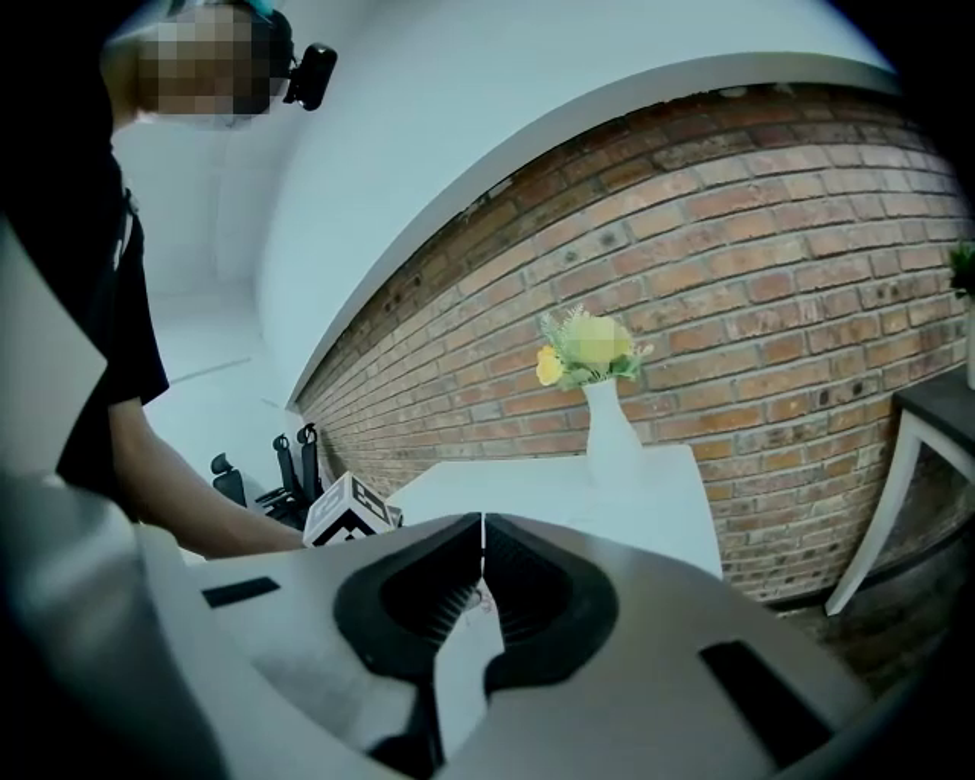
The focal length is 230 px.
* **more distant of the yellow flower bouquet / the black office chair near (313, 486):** black office chair
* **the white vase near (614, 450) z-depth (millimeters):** 342
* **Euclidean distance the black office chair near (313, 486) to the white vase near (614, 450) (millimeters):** 1982
